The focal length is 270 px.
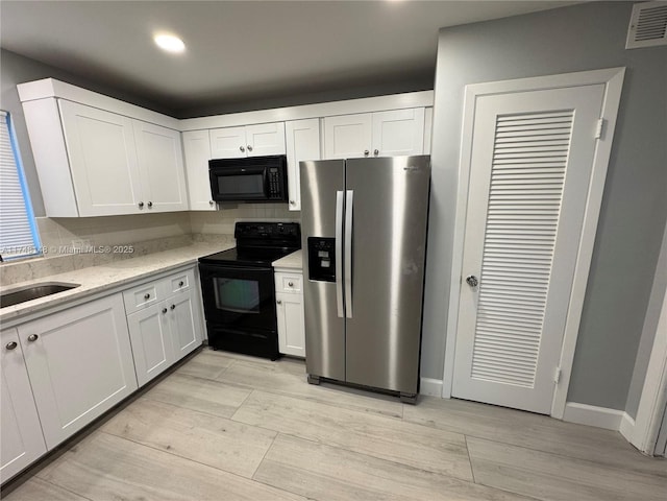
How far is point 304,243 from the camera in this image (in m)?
1.98

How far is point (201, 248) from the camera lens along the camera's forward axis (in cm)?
299

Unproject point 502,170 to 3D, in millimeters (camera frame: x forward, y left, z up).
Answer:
(1656, -1039, 489)

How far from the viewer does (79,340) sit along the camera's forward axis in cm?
164

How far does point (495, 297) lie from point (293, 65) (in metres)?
2.25

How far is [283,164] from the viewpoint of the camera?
248 cm

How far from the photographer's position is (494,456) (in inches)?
61.9

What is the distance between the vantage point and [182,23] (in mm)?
1529

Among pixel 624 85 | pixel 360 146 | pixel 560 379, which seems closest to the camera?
pixel 624 85

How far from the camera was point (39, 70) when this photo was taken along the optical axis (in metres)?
1.92

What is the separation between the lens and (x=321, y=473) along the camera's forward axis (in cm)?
149

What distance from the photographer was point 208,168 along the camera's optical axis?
2713 mm

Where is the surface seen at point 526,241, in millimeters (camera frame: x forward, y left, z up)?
(1693, -1212, 56)

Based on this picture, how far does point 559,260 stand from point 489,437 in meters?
1.19

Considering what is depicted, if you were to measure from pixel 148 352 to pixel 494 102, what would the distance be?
2946 millimetres

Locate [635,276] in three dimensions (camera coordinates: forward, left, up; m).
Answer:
(1.57, -1.75, -0.15)

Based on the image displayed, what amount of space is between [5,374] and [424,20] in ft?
9.50

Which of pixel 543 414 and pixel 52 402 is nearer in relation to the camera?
pixel 52 402

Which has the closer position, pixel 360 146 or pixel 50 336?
pixel 50 336

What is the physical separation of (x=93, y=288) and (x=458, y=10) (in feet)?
8.70

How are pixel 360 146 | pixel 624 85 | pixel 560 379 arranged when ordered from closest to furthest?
pixel 624 85
pixel 560 379
pixel 360 146

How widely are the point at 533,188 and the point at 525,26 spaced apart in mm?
895
